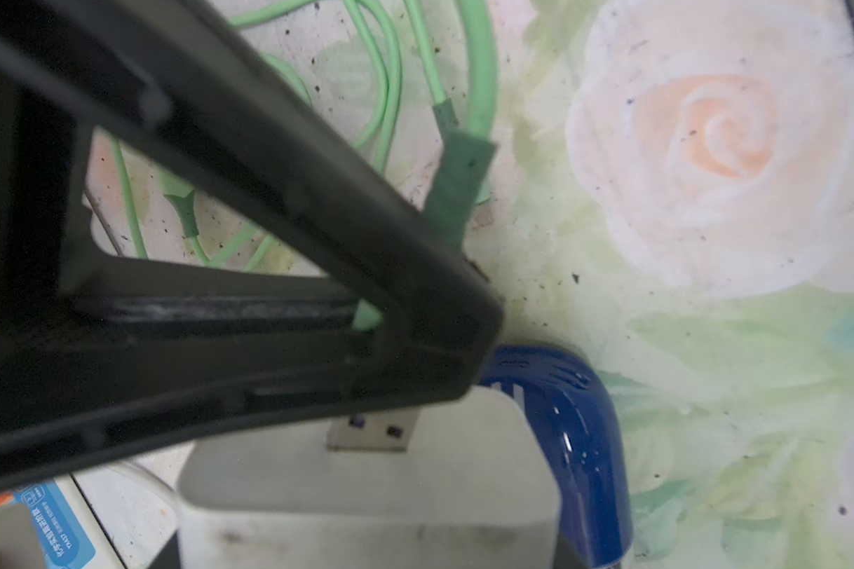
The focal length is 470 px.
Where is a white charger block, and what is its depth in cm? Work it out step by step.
Pixel: (367, 567)
Endpoints: (179, 538), (556, 538)
Size in pixels = 556 - 179 = 377 px
True size ≈ 5.2 cm
Distance = focal length · true size / size in pixels = 470 · 5.2 / 377 = 6.5 cm
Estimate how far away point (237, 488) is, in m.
0.067
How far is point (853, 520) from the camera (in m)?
0.130
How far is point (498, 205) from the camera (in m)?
0.150
